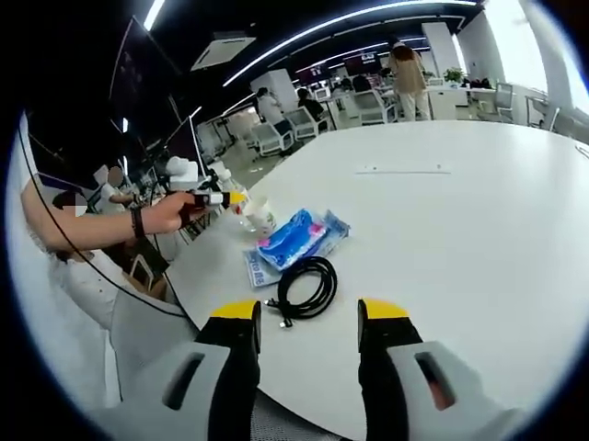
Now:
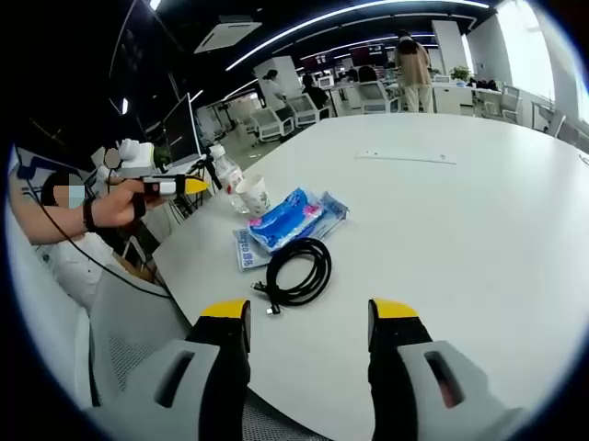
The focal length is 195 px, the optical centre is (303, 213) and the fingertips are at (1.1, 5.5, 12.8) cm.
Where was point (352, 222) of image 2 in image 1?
[355, 239]
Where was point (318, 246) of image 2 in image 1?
[324, 263]
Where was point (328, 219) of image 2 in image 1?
[332, 237]
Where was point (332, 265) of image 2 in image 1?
[337, 280]
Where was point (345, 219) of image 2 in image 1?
[348, 236]
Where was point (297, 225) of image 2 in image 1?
[304, 244]
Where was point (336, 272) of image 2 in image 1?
[341, 286]
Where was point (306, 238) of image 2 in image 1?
[312, 256]
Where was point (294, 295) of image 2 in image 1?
[305, 309]
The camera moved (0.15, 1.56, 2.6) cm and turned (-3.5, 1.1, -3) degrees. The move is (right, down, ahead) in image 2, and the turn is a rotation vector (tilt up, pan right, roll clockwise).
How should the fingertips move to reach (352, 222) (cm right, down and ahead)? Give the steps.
Same point in image 1: (355, 239)
Lens distortion: small
With the camera's turn undone = (355, 239) rotated by (3.5, -1.1, 3) degrees = (350, 229)
Parallax in y = 229 - 222 = 7 px, too small to triangulate
Depth ≈ 32.8 cm
Right of the camera ≈ 8.4 cm
Down from the camera ≈ 1.6 cm
Offset = (right, down, depth) - fingertips = (8.4, 1.6, 32.8) - (1.1, 5.5, 12.8) = (7.3, -3.9, 20.0) cm
Would the fingertips close on that exact spot? no
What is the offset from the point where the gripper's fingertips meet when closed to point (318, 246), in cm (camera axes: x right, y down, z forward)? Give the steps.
Same point in image 1: (324, 263)
Lens distortion: small
With the camera's turn undone = (324, 263) rotated by (3.5, -1.1, 3) degrees = (318, 251)
Parallax in y = 251 - 246 = 5 px, too small to triangulate
Depth ≈ 28.5 cm
Right of the camera = (x - centre x) × depth / focal length = (318 - 303) × 28.5 / 195 = 2.2 cm
Down from the camera = (y - centre y) × depth / focal length = (246 - 213) × 28.5 / 195 = 4.8 cm
Offset = (right, down, depth) - fingertips = (2.2, 4.8, 28.5) - (1.1, 5.5, 12.8) = (1.1, -0.7, 15.7) cm
Would the fingertips close on that exact spot? no
